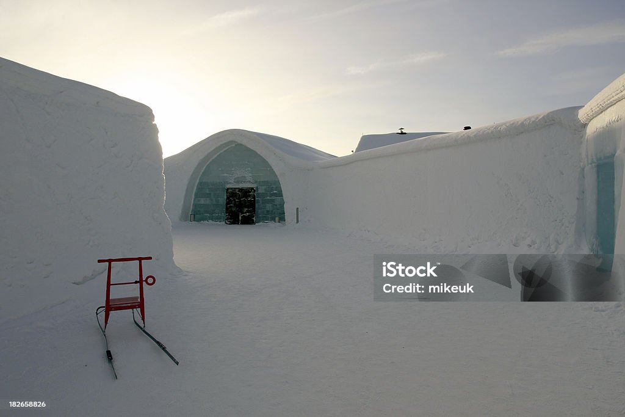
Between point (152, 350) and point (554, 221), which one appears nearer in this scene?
point (152, 350)

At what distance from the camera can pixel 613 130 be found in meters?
5.02

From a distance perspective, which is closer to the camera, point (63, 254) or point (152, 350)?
point (152, 350)

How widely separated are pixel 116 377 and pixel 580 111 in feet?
21.9

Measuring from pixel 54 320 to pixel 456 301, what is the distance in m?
4.74

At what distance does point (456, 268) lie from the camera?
6.90 m

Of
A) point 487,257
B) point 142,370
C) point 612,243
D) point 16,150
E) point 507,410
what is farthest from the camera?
point 487,257

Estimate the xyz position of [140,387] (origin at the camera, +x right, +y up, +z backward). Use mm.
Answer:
(-1281, -1338, -3018)

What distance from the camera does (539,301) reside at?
5156mm

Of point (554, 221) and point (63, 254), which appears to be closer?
point (63, 254)

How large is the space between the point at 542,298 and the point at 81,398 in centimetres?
521

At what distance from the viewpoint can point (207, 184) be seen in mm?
18297

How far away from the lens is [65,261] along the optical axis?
16.1ft

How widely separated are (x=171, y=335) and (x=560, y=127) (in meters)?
6.25

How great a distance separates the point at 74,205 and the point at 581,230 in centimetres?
709

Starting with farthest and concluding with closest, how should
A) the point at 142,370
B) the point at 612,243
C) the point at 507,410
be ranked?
1. the point at 612,243
2. the point at 142,370
3. the point at 507,410

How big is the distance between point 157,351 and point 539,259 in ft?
17.9

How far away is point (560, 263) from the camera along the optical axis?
5898 millimetres

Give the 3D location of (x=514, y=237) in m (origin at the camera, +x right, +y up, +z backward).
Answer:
(3.39, -0.48, -6.80)

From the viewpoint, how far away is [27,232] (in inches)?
178

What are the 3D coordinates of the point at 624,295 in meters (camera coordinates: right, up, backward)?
(3.60, -1.00, -4.68)

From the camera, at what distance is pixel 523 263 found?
6.27 m

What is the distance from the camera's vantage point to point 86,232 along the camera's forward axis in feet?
17.3
